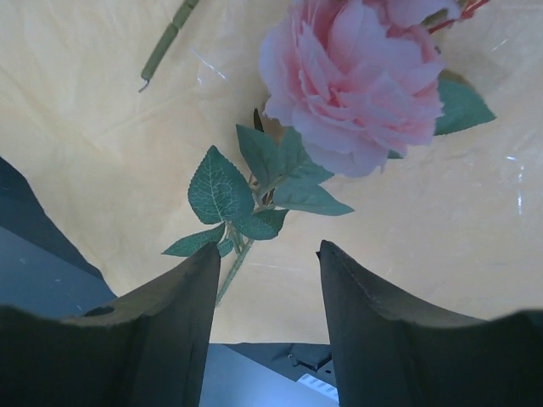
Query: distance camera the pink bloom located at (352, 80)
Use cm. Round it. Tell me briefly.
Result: 11 centimeters, roughly.
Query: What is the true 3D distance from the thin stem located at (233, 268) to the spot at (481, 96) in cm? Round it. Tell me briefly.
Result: Straight line: 22 centimeters.
